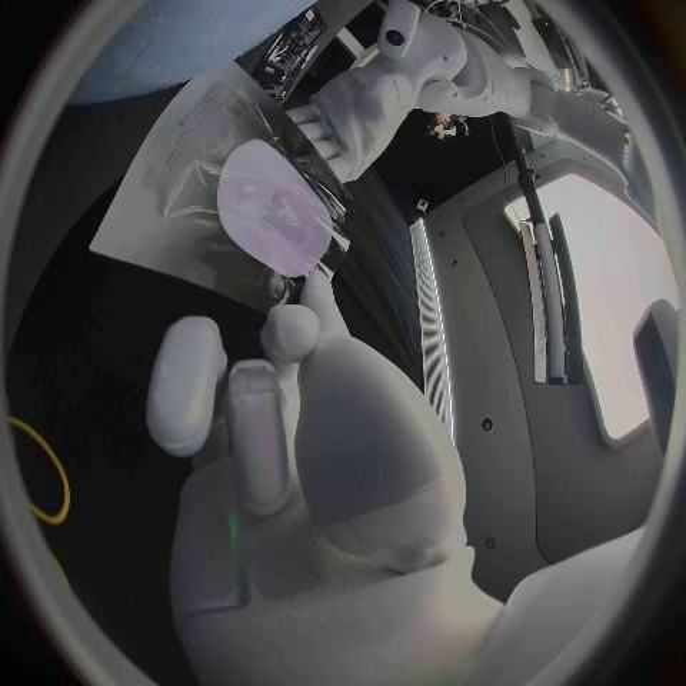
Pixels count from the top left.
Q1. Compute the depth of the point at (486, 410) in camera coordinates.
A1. approx. 1.09 metres

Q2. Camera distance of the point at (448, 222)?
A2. approx. 2.14 metres

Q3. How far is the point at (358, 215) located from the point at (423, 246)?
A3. approx. 1.43 metres

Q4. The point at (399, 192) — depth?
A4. approx. 2.44 metres

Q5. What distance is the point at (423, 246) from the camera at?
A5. approx. 2.33 metres

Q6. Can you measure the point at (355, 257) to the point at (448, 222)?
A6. approx. 1.89 metres

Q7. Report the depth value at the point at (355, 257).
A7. approx. 1.16 metres

